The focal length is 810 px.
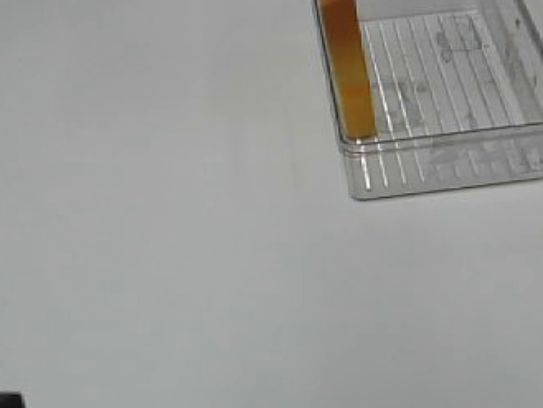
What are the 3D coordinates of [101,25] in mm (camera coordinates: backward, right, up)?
(-621, -125, 132)

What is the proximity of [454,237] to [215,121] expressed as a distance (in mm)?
179

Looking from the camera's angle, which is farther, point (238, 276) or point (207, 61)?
point (207, 61)

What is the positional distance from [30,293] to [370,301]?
0.611 ft

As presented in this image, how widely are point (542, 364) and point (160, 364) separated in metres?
0.19

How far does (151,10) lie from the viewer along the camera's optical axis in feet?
2.07

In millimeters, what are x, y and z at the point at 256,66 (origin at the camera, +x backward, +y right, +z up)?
(-575, -10, 96)

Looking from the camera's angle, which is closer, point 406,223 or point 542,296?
point 542,296

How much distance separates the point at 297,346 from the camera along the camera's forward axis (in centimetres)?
41.8

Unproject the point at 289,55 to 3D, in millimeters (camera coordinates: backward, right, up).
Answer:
(-580, 13, 105)

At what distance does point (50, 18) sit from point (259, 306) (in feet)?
1.03

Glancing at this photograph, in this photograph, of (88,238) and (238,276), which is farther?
(88,238)

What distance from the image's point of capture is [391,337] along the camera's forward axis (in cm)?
41.6

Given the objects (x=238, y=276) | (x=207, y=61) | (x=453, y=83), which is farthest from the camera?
(x=207, y=61)

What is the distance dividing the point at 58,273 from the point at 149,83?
0.543ft

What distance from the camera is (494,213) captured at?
46.6 centimetres

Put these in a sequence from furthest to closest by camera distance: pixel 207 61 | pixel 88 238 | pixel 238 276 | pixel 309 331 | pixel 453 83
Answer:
1. pixel 207 61
2. pixel 453 83
3. pixel 88 238
4. pixel 238 276
5. pixel 309 331

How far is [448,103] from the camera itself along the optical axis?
534 millimetres

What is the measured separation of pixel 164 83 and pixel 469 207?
0.754 ft

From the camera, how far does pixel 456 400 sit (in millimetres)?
388

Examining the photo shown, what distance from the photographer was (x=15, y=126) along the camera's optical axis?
0.55 m

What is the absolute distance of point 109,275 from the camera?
1.512 feet

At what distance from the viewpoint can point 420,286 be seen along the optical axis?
0.44 metres
